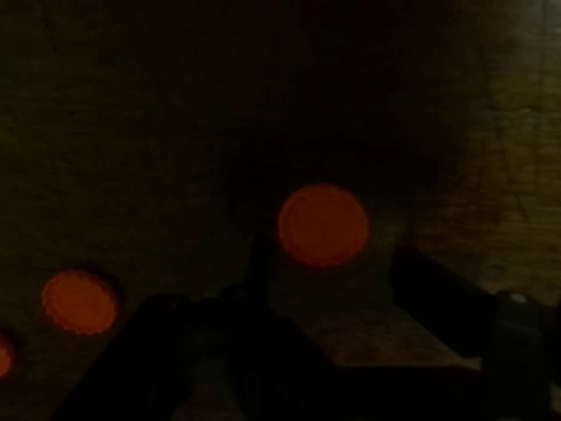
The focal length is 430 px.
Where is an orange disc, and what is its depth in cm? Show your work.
Pixel: (322, 221)
Endpoints: (278, 225), (368, 225)
Apparent size = 368 - 278 = 90 px
True size ~ 3.0 cm
Distance = focal length * true size / apparent size = 430 * 3.0 / 90 = 14.3 cm
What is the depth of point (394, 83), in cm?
13.0
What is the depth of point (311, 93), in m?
0.134
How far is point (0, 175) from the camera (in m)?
0.162
